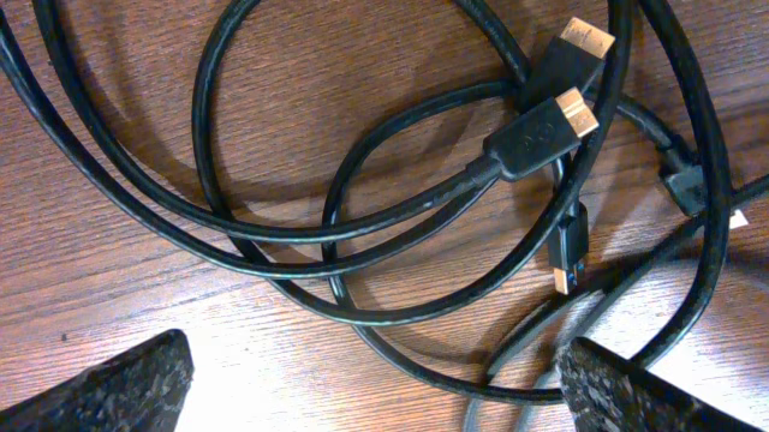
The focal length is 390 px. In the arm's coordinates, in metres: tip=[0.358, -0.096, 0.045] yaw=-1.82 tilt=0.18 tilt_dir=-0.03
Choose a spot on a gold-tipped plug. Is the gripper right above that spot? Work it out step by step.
Gold-tipped plug: pixel (583, 35)
Spot straight below the gripper: (388, 266)
Gap right in the picture ≈ 0.051 m
Gap up in the picture ≈ 0.077 m
Picture right, in the arm's axes = (cos(yaw), sin(yaw)) = (cos(-1.82), sin(-1.82)) = (-0.247, -0.969)
Picture up, in the arm's axes = (-sin(yaw), cos(yaw)) = (0.969, -0.247)
Move = gap right * picture right + gap up * picture up = 0.051 * (-0.247, -0.969) + 0.077 * (0.969, -0.247) = (0.062, -0.068) m
New position = tip + move = (0.358, -0.096) + (0.062, -0.068) = (0.420, -0.164) m
Length of the move = sqrt(0.062^2 + (-0.068)^2) = 0.092 m
Lined up (within 0.02 m)? 0.092 >= 0.02, so no
